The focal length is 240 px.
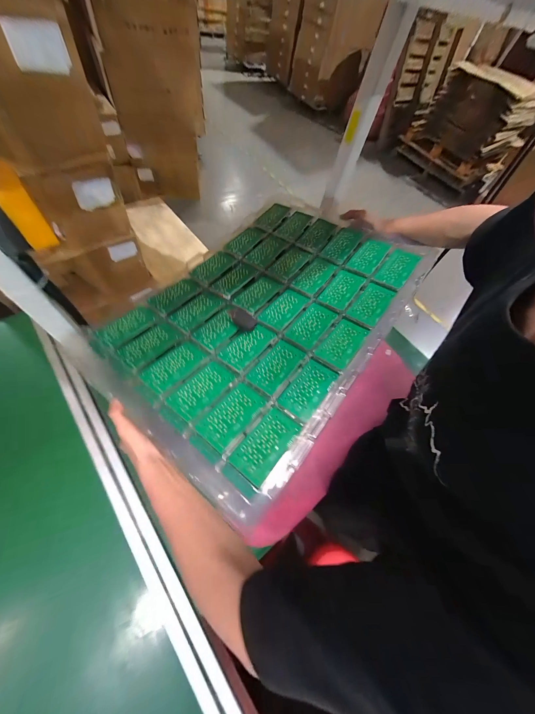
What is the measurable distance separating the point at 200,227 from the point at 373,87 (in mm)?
1768

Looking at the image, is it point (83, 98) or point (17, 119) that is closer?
point (17, 119)

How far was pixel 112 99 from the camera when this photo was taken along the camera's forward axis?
68.41 inches

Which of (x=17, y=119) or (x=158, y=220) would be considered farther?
(x=158, y=220)

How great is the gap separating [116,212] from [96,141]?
0.663 feet

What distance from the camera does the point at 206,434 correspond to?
0.363 m

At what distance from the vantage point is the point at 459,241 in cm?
47.4

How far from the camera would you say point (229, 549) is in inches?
10.39

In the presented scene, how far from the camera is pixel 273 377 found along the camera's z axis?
0.423 m

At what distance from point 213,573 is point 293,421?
20.6 centimetres

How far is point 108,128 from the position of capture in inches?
63.81

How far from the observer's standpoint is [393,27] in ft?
1.325

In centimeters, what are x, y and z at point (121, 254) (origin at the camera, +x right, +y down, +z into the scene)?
(-61.7, -43.3, 101.6)

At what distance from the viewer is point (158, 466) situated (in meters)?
0.337

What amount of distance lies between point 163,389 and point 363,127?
28.23 inches

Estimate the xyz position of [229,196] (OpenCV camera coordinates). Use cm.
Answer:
(-36.8, -156.5, 233.5)

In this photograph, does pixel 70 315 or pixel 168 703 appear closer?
pixel 70 315

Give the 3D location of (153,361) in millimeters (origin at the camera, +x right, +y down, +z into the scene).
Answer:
(-204, 9, 431)

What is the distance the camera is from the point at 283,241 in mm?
596

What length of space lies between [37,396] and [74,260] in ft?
2.004

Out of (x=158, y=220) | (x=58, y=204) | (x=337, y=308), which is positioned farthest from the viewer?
(x=158, y=220)

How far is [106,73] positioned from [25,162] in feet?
5.588

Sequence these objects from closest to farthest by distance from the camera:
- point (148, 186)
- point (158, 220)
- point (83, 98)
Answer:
1. point (83, 98)
2. point (158, 220)
3. point (148, 186)
